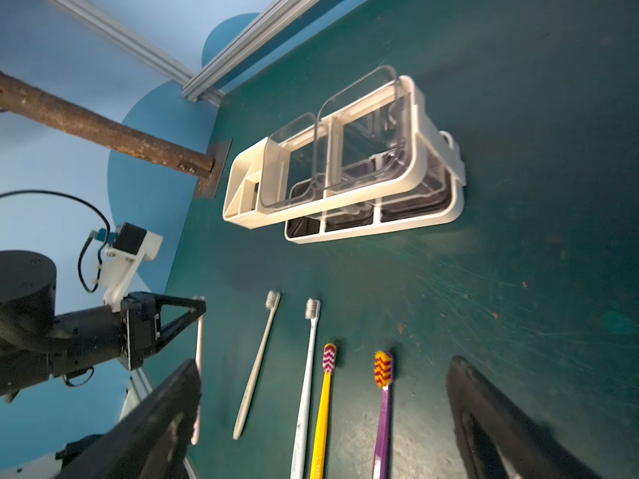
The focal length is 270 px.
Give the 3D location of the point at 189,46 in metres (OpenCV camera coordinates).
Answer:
(-0.317, -0.439, 0.627)

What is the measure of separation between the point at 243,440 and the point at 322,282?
227 millimetres

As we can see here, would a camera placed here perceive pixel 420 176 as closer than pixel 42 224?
Yes

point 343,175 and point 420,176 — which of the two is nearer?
point 420,176

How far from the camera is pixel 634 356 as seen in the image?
158 mm

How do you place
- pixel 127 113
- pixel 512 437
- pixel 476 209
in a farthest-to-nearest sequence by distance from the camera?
pixel 127 113, pixel 476 209, pixel 512 437

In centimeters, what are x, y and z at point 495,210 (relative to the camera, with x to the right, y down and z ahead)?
(14.5, -2.2, 22.1)

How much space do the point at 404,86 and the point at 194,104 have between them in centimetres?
74.0

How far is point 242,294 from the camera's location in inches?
17.61

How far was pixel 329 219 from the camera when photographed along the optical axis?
12.84 inches

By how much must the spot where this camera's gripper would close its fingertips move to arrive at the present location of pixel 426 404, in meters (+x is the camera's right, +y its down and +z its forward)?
(0.087, 0.079, 0.128)

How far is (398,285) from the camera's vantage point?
265mm

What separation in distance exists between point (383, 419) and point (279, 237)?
25.7 cm

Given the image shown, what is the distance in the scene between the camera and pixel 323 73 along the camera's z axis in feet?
1.43

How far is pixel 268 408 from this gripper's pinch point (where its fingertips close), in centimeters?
30.1

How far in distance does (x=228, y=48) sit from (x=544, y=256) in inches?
25.24

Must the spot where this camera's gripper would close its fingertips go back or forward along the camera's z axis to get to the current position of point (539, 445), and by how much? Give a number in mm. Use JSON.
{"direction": "back", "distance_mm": 35}

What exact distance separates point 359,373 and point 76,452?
0.45m

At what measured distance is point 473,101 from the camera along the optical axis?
252mm

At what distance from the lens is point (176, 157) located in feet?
1.96

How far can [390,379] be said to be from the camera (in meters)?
0.24

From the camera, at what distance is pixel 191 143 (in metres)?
0.74

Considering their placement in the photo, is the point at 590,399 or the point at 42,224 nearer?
the point at 590,399

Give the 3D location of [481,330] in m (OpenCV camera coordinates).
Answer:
(0.124, 0.064, 0.210)

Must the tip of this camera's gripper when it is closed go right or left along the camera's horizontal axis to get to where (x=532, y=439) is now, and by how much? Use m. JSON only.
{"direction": "right", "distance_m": 0.049}

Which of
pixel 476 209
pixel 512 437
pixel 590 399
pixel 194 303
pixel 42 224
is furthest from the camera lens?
pixel 42 224

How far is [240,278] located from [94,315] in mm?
210
